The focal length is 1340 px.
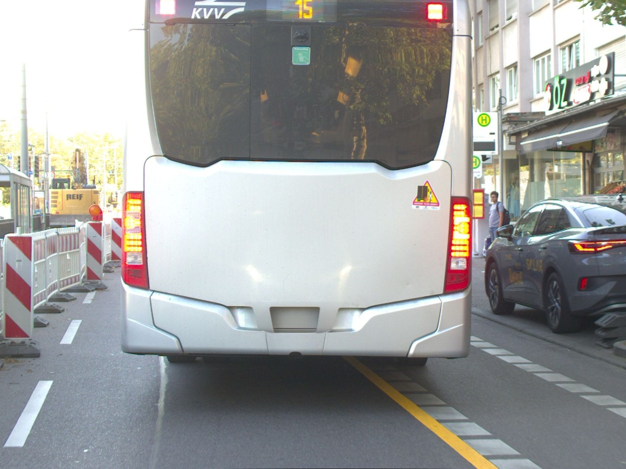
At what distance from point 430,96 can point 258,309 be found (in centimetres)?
188

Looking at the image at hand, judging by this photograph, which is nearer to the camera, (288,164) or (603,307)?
(288,164)

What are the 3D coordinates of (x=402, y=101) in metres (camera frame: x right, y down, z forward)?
(0.62, -0.91, 9.21)

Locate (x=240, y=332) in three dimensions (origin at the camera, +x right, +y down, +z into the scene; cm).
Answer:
(-50, 68, 927)

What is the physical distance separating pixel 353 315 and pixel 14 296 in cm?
501

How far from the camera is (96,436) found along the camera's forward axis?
29.3ft

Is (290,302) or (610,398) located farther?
(610,398)

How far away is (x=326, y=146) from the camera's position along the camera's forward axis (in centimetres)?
921

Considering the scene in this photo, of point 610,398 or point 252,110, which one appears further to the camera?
point 610,398

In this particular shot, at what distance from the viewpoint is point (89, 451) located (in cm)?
841

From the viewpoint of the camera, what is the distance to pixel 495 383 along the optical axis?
11.7m

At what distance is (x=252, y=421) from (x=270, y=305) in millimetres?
903

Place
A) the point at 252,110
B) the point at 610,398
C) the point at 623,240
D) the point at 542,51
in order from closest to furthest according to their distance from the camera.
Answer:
the point at 252,110 < the point at 610,398 < the point at 623,240 < the point at 542,51

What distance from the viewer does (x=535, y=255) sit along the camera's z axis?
55.3ft

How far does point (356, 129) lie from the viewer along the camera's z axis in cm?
920

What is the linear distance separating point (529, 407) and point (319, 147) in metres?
2.79

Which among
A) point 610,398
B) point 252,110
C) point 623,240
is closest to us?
point 252,110

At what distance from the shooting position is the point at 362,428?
9353mm

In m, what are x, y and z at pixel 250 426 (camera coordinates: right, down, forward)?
(-0.44, 1.33, 9.33)

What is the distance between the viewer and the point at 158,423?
9477mm

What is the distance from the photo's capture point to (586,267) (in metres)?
15.0

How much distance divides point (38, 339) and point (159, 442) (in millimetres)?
4938

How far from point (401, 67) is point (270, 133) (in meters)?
1.01
